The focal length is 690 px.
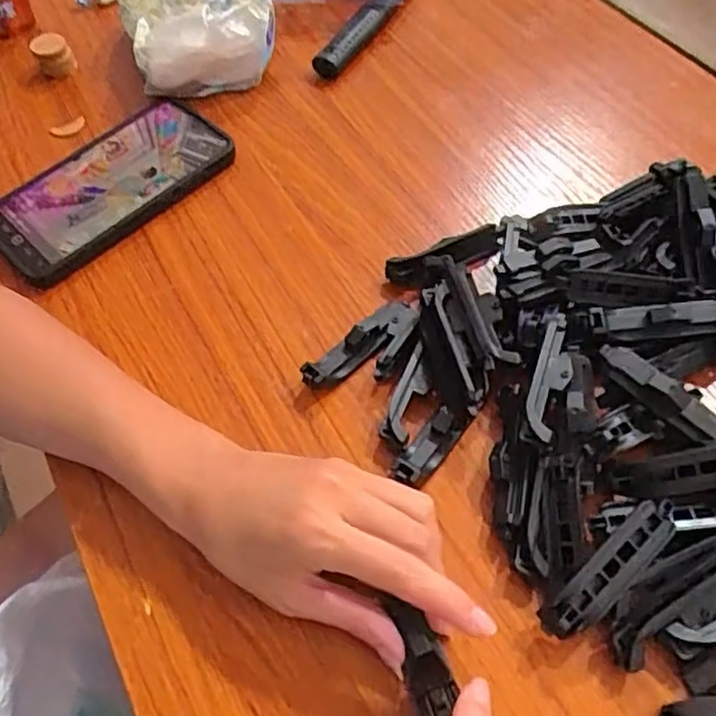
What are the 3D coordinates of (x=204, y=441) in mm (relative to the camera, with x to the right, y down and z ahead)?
(-73, 39, 327)

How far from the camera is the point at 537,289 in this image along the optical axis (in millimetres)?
367

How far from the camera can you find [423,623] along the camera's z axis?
0.983 feet

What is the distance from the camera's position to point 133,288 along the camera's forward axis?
42.5 centimetres

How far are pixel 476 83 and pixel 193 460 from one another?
0.362 m

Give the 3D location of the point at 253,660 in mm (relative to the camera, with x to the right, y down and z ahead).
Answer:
(-46, 132, 304)

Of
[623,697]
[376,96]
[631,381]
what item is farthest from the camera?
[376,96]

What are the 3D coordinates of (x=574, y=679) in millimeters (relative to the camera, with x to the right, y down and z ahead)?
(91, 134, 291)

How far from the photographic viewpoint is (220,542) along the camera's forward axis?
294 millimetres

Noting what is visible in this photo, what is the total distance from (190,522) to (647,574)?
7.84 inches

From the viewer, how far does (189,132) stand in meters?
0.478

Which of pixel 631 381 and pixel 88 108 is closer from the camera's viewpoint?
pixel 631 381

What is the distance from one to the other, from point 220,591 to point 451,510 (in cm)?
11.5

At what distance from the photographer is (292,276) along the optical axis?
425 millimetres

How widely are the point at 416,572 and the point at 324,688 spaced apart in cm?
7.8

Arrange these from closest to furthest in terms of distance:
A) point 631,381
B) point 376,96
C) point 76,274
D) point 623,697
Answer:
point 623,697 → point 631,381 → point 76,274 → point 376,96

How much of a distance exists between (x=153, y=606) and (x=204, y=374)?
4.92 inches

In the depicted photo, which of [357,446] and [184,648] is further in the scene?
[357,446]

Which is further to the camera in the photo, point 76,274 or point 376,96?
point 376,96

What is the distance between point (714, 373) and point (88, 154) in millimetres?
418

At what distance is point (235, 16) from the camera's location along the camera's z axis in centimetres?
49.3

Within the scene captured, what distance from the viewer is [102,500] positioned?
348 mm

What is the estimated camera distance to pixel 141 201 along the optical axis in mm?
446
